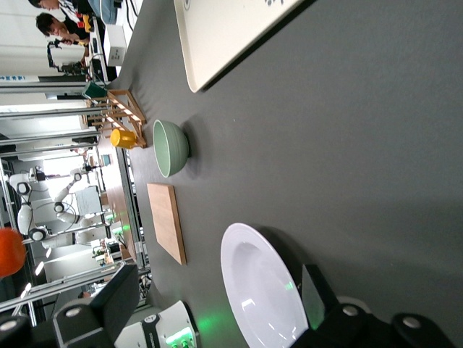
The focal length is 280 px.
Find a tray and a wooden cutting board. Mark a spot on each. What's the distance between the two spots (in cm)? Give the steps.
Tray: at (218, 30), depth ≈ 43.2 cm
Wooden cutting board: at (163, 202), depth ≈ 90.7 cm
Gap across the image ≈ 37.4 cm
Depth gap = 90.7 - 43.2 = 47.5 cm
Total distance = sqrt(gap across the image^2 + depth gap^2) = sqrt(37.4^2 + 47.5^2) = 60.5 cm
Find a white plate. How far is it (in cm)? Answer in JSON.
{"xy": [264, 299], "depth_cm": 43.3}
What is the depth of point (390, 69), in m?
0.215
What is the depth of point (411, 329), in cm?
9.1
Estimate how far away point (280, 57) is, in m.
0.323
